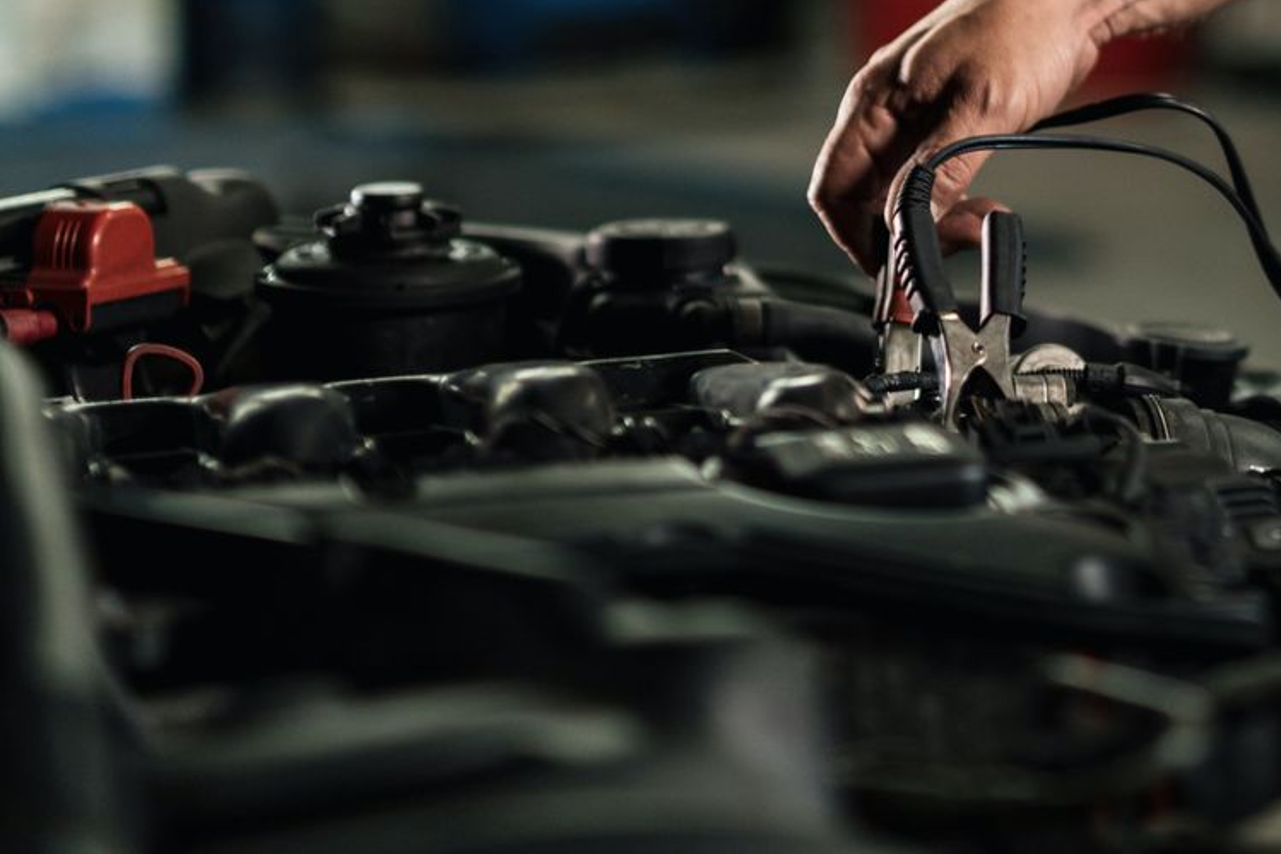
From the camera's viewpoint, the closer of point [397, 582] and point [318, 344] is point [397, 582].
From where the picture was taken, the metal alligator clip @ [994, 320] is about 1.8 metres away.
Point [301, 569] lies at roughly 1.4 metres from the camera.
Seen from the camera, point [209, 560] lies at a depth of 1.5 metres.
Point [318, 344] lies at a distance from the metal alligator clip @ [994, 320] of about 0.3 metres.
